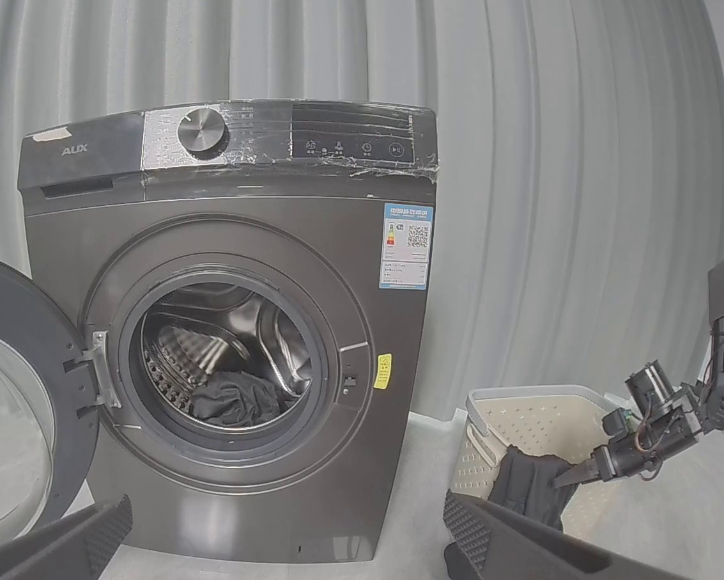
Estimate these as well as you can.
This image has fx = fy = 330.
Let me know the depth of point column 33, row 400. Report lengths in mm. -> 278 millimeters from the camera.
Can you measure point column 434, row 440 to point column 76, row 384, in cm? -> Best guess: 107 centimeters.
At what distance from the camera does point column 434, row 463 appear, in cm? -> Point column 434, row 463 sits about 97 centimeters away.
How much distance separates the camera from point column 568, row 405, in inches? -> Approximately 31 inches.
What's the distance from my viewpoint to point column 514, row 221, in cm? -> Roughly 110 centimeters from the viewpoint.
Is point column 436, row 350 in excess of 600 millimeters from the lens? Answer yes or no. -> yes
